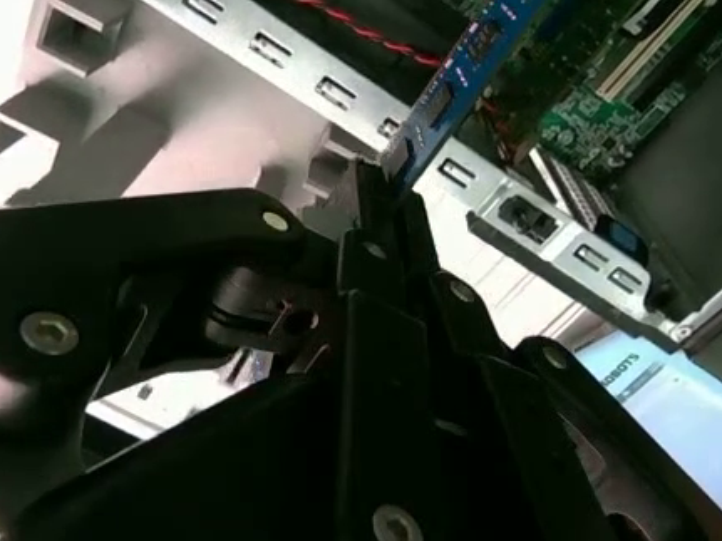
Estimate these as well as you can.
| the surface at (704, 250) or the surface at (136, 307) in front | the surface at (136, 307) |
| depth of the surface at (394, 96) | 19 cm |
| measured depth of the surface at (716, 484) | 49 cm |
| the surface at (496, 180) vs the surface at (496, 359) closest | the surface at (496, 359) |
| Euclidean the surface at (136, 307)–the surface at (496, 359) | 6 cm |
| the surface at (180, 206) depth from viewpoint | 10 cm |
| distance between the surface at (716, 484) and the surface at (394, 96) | 43 cm |
